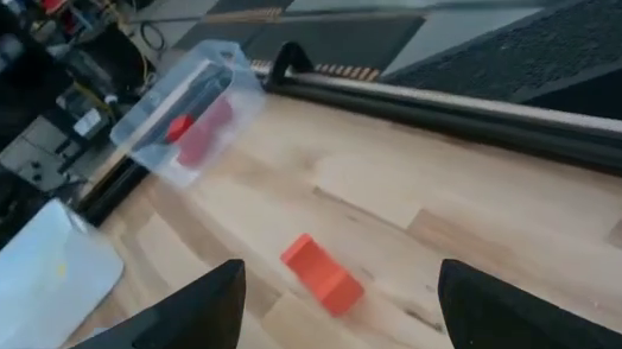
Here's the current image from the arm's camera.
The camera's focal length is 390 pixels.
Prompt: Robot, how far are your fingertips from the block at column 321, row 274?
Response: 194 mm

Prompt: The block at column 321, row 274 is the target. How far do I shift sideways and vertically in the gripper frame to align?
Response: left: 1 mm, down: 97 mm

